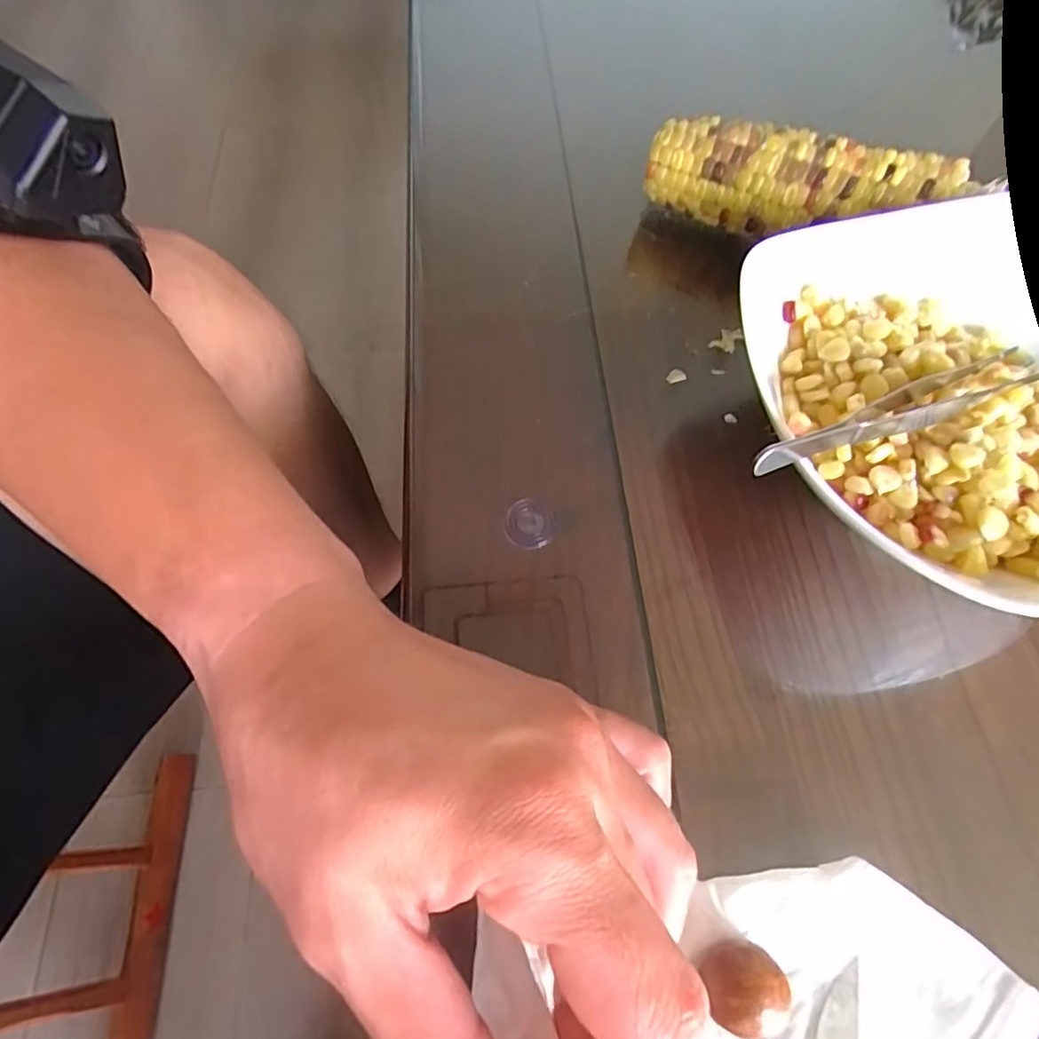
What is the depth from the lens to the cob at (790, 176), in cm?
29.6
